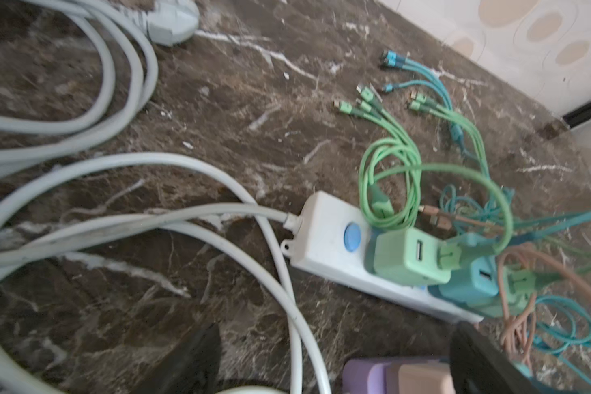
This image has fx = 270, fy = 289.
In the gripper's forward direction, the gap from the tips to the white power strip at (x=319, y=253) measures 3.4 inches.
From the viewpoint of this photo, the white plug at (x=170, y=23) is 8.1 inches away.
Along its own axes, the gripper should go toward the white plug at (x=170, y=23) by 4.7 inches left and 3.8 inches up.
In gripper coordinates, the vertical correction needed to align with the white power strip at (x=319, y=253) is 1.4 inches down.
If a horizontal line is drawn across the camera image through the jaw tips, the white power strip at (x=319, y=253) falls above it.
